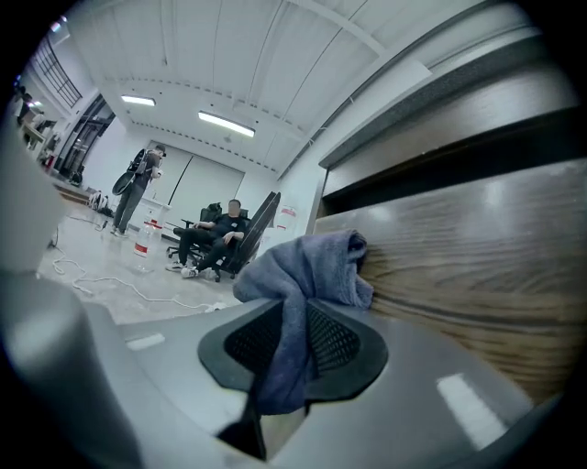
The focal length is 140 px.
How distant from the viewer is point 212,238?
152.8 cm

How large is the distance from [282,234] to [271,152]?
245.8 centimetres

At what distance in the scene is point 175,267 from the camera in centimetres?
120.4

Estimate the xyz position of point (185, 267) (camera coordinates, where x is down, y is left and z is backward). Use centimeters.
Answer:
(38.6, 127.2, -127.7)

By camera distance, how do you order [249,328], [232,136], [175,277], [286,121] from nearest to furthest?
1. [249,328]
2. [175,277]
3. [286,121]
4. [232,136]

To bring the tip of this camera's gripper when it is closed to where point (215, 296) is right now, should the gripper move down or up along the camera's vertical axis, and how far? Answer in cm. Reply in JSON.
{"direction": "down", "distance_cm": 53.7}

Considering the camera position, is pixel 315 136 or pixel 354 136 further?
pixel 315 136

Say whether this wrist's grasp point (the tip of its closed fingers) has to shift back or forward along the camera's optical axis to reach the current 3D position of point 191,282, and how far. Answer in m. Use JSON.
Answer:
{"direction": "forward", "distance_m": 1.044}

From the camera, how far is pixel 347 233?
0.098 meters

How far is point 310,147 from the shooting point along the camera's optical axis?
2177 millimetres

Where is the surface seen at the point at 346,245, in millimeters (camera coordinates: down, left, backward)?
(9, -35, -96)

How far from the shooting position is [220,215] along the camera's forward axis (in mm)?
1872

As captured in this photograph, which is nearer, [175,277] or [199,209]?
[175,277]

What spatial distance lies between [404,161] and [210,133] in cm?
397.9

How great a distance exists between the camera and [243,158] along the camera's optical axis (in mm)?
3318

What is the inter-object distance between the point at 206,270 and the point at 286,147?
9.027 ft

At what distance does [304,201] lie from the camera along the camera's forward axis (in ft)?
5.386

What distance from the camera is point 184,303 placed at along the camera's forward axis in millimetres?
770

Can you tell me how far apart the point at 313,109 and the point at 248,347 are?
2572 mm

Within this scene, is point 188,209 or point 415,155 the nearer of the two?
point 415,155

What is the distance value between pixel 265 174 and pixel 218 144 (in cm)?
148.6

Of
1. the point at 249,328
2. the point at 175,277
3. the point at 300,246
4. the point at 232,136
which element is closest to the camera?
the point at 249,328

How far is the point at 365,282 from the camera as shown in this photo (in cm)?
9.0

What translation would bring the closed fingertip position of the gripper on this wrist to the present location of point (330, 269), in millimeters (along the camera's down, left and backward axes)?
(-26, -31, 9)

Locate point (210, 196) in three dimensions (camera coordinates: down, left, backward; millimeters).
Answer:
(-910, 2179, -3017)

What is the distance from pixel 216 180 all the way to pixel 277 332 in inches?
153.74

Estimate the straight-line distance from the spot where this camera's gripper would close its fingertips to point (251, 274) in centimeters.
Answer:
3.8
